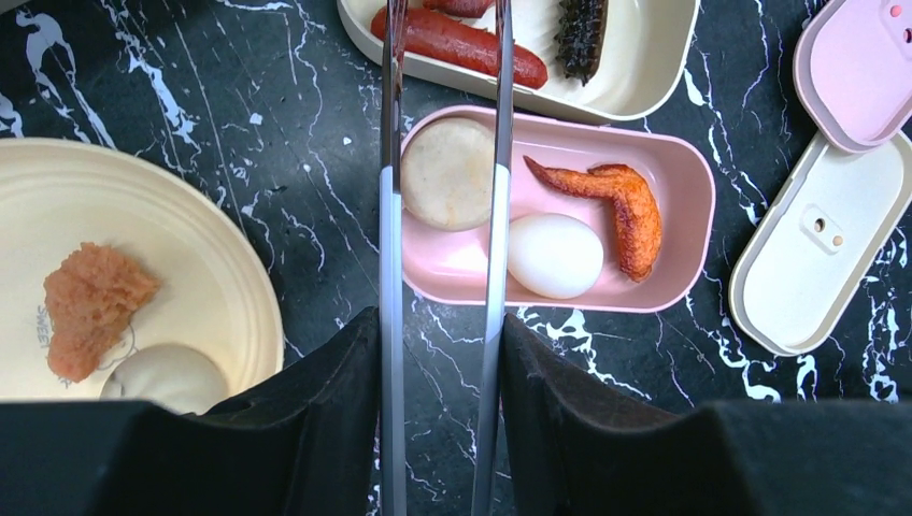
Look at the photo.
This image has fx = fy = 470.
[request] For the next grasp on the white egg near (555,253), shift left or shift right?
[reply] Right.
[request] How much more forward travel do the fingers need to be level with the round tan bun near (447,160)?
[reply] Approx. 10.5cm.
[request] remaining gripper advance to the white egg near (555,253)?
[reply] Approx. 8.1cm.
